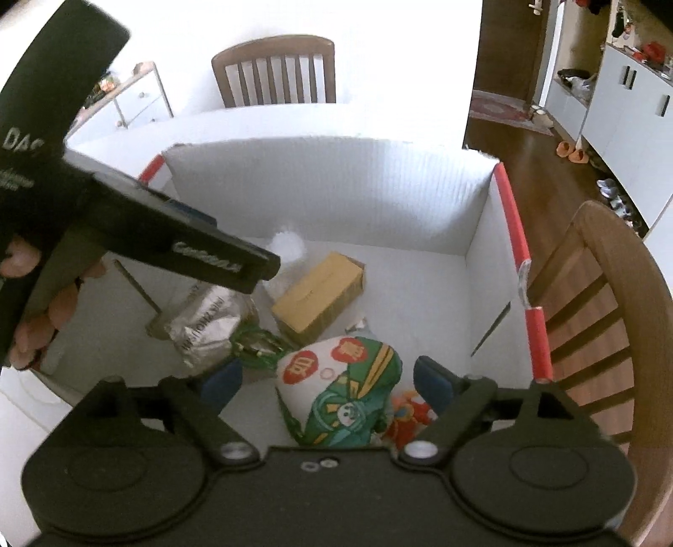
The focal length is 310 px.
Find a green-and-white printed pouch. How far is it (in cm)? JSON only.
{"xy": [345, 391], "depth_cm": 14.6}
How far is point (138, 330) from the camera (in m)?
0.231
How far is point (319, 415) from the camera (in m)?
0.139
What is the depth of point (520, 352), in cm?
13.0
